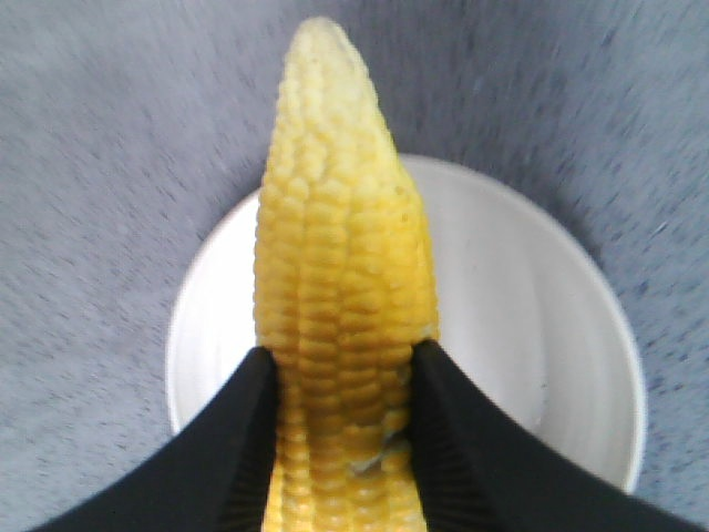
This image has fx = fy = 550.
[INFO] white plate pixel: (532, 311)
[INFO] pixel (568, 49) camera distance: 21.9 cm.
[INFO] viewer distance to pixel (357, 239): 10.5 cm.
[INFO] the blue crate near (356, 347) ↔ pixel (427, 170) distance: No blue crate visible.
